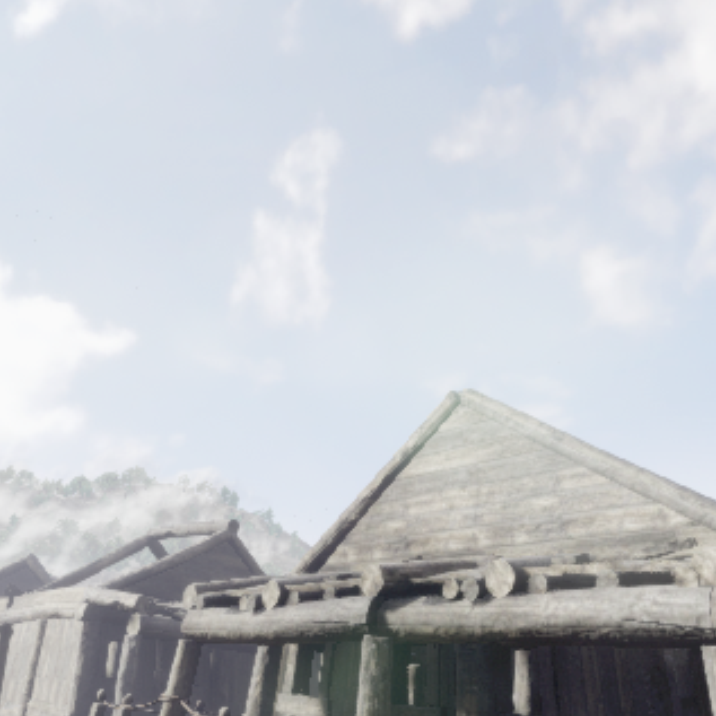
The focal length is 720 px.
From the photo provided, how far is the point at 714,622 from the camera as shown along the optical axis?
24.0ft

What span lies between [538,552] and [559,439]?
5.73ft

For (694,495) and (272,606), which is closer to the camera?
(694,495)

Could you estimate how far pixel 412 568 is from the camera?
34.3 ft

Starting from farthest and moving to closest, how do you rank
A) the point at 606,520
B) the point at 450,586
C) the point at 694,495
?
the point at 606,520 > the point at 694,495 > the point at 450,586

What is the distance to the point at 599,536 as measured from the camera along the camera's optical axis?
428 inches

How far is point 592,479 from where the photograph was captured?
442 inches

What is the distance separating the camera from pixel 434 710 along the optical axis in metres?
11.0

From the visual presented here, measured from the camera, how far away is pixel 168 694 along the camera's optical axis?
1206 centimetres

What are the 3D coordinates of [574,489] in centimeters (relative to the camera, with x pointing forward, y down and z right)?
(1137, 201, 312)

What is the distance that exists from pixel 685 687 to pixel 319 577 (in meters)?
5.60

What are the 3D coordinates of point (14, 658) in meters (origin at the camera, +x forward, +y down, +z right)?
(19.75, 8.80, -9.98)

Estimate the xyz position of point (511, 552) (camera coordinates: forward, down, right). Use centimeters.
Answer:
(1174, 309, 229)

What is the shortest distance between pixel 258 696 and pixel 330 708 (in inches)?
65.1

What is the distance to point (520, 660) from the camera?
15.5 m

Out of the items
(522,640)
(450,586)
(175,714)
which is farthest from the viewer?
(175,714)

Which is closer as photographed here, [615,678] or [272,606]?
[615,678]

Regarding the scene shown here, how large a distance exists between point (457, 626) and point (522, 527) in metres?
3.03

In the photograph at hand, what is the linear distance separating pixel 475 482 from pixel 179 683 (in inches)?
241

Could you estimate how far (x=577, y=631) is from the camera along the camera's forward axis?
26.8 ft

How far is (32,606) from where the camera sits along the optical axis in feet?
66.5

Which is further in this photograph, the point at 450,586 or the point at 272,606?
the point at 272,606

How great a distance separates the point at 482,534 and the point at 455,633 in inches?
126
